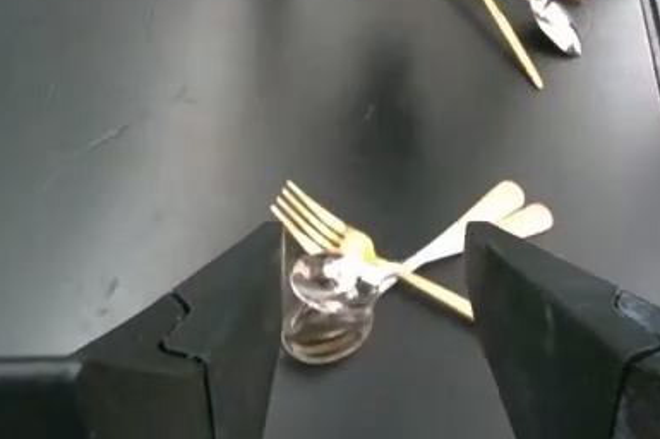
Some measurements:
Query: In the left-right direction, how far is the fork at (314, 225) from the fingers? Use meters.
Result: 0.017 meters to the left
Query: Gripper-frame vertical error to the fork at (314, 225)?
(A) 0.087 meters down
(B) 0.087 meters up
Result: (A) 0.087 meters down
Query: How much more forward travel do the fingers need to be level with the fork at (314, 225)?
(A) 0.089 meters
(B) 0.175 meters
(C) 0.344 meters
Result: (B) 0.175 meters
